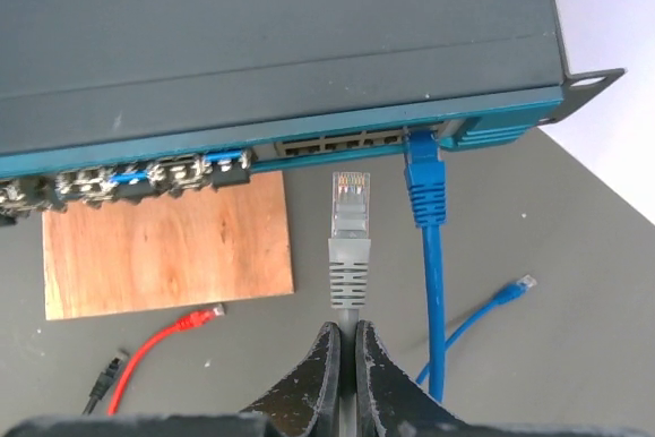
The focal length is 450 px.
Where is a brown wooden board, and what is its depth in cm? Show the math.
Position in the image: (205, 246)
Edges: (44, 260), (288, 232)
Size in pixels = √((288 − 44)² + (260 − 232)²) = 246 px
Physical size ≈ 22.3 cm
Distance from the camera = focal length × physical size / size in pixels = 450 × 22.3 / 246 = 40.8 cm
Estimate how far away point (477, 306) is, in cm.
44.0
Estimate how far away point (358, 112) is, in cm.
13.1
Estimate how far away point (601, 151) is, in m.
0.465
